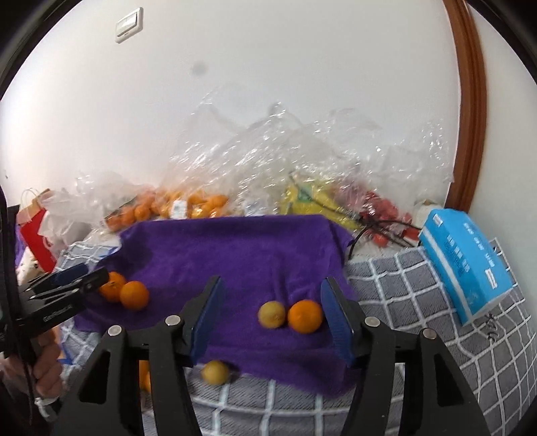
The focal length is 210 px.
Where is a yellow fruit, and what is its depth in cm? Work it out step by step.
Pixel: (271, 313)
Endpoints: (257, 314), (286, 314)
Span in the image = 286 - 257 = 29 px
Actual span ≈ 2.8 cm
Distance = focal length * actual span / span in the image = 210 * 2.8 / 29 = 20.3 cm
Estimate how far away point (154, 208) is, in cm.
42.1
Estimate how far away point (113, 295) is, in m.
0.204
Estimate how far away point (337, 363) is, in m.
0.133
